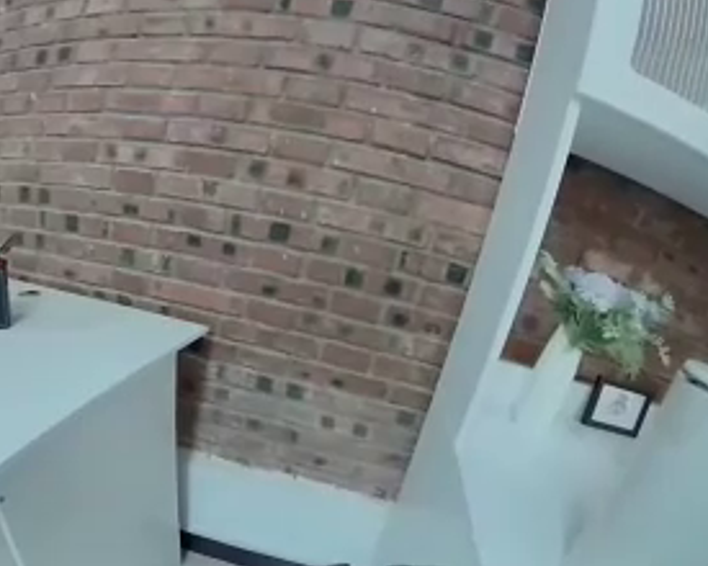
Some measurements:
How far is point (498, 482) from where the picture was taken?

~50 cm

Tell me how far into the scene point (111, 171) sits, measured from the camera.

~89 cm

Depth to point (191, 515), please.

~99 cm

